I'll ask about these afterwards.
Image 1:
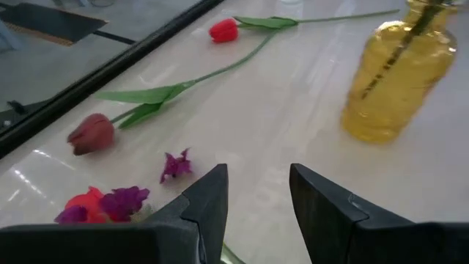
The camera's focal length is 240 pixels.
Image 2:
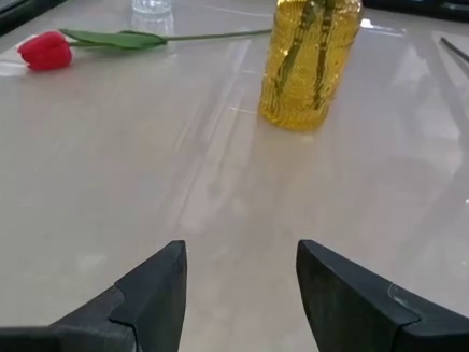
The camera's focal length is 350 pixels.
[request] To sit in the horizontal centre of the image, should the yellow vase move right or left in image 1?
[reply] Left.
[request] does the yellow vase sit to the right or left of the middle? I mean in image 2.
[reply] Right.
